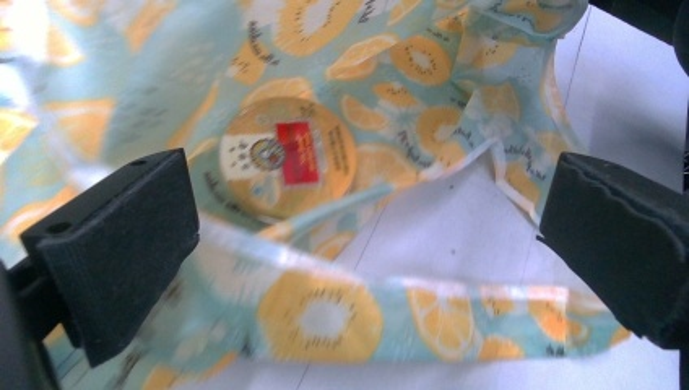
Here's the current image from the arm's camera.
- viewer distance to the surface at (186, 340) (cm): 13.2
- the surface at (532, 314) camera distance (cm): 19.9
- farther from camera (the surface at (311, 192) vs the surface at (182, 312)): surface at (311, 192)
- distance between the surface at (366, 173) and the surface at (532, 314) (cm): 12.4
